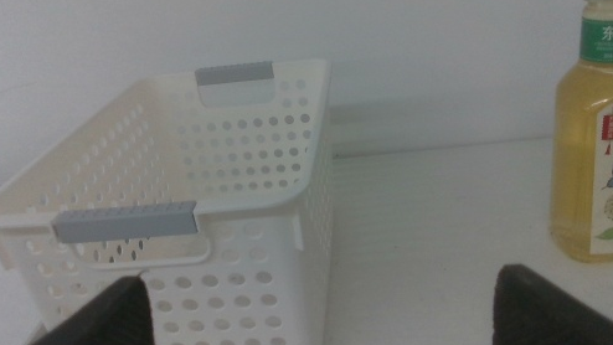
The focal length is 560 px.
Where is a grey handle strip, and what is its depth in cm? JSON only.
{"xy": [149, 221], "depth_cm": 26.5}
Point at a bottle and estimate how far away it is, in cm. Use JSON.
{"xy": [612, 92], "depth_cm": 35.4}
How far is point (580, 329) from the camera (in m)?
0.088
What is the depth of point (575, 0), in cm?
55.5
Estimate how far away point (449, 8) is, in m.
0.564
